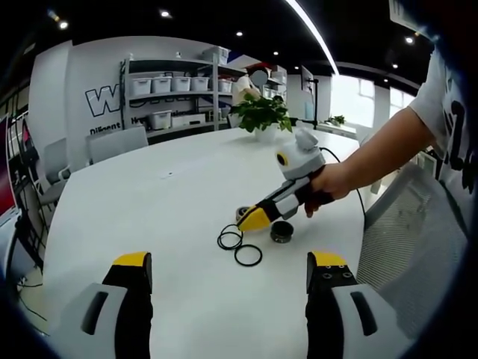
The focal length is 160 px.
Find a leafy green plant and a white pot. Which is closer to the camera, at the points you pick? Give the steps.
Leafy green plant: at (261, 112), depth ≈ 83.7 cm
White pot: at (266, 136), depth ≈ 92.6 cm
Compare the depths: 83.7 < 92.6
Closer: leafy green plant
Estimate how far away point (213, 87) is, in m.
2.33
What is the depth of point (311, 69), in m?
4.20
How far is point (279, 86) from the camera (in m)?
4.24
